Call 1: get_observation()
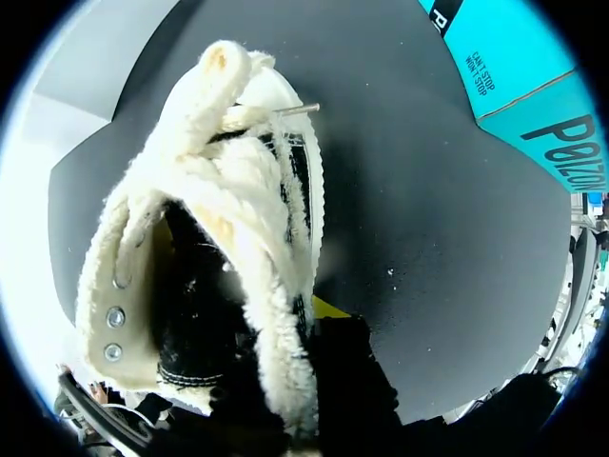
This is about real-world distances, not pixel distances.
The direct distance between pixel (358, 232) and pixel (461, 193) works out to 0.09 m.
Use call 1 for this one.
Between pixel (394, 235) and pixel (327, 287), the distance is 0.06 m.
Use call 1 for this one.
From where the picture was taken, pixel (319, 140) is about 0.12 m away.
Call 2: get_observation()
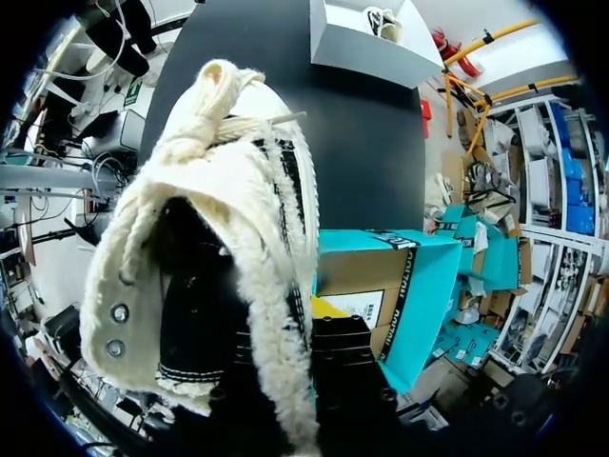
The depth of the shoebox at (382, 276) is 0.44 m.
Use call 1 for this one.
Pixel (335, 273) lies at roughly 0.13 m from the camera.
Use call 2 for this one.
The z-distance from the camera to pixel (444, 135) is 1.31 m.
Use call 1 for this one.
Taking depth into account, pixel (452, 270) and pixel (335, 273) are 0.10 m apart.
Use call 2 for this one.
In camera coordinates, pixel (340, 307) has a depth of 0.43 m.
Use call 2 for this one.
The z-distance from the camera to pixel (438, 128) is 1.29 m.
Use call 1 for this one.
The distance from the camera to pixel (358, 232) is 0.12 m.
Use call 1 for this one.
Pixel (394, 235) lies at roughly 0.12 m from the camera.
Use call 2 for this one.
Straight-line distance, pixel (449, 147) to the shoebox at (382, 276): 1.61 m.
